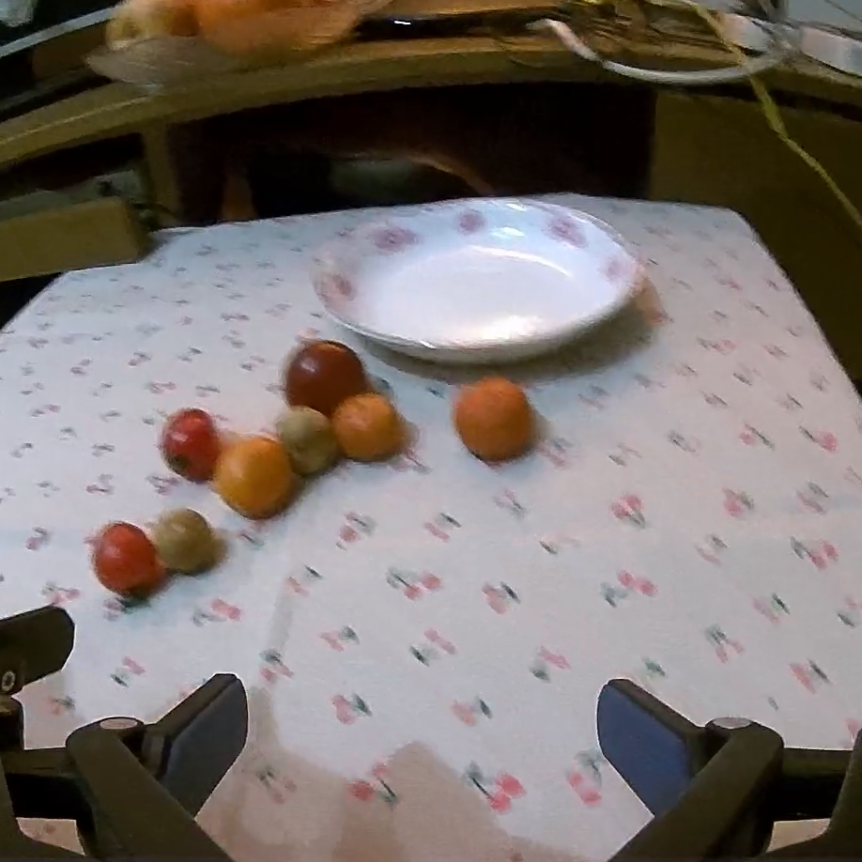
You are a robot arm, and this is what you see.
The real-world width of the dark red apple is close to 3.9 cm.
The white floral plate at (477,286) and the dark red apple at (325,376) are 13.7 cm apart.
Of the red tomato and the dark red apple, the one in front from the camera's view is the red tomato.
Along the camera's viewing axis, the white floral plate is 40.2 cm out.
